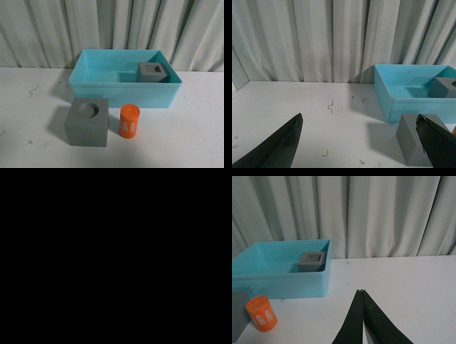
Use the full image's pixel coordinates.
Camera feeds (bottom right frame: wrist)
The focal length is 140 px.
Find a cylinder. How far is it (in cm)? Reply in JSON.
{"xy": [262, 313], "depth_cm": 31.6}
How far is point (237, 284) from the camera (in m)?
0.398
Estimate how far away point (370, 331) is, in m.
0.073
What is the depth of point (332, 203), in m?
0.515
